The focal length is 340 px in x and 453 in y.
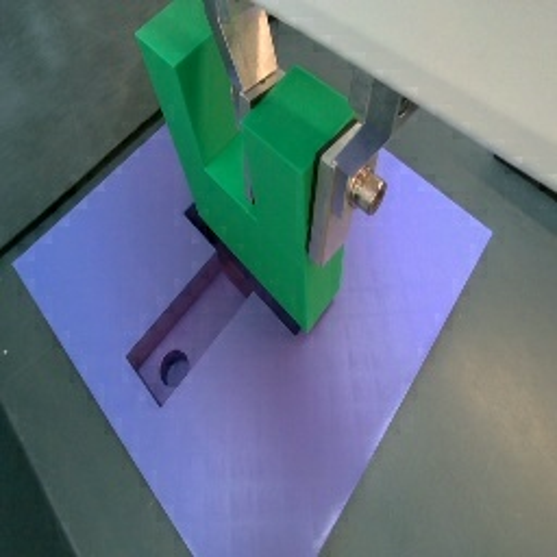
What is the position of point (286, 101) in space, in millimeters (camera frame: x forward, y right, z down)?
(124, 5, -49)

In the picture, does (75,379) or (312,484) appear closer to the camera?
(312,484)

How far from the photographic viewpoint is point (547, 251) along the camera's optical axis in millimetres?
282

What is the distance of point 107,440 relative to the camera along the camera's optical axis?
235 millimetres

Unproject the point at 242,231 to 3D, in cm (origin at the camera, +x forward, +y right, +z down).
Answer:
(18.0, -1.5, -1.9)

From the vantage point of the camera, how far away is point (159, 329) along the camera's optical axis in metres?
0.217

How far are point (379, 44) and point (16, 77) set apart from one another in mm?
332

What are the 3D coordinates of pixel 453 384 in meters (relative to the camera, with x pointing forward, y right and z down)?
(0.244, 0.131, 0.056)

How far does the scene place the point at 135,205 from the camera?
0.243m

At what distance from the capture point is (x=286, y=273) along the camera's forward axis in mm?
164

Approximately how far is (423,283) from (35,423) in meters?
0.276

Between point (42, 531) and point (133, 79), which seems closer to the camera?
point (42, 531)

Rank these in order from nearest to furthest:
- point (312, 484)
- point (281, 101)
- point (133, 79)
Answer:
point (281, 101) < point (312, 484) < point (133, 79)

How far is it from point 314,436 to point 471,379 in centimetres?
13.6

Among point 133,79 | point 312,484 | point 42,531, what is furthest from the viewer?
point 133,79

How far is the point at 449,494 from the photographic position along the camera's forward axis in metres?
0.217

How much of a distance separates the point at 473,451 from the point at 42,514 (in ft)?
0.921

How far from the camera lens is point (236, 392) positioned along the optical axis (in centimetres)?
19.2

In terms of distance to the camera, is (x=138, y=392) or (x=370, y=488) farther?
(x=370, y=488)

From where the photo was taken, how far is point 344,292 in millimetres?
213

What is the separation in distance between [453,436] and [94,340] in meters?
0.239

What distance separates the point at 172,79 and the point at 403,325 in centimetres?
16.0

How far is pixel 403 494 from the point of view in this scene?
8.58 inches
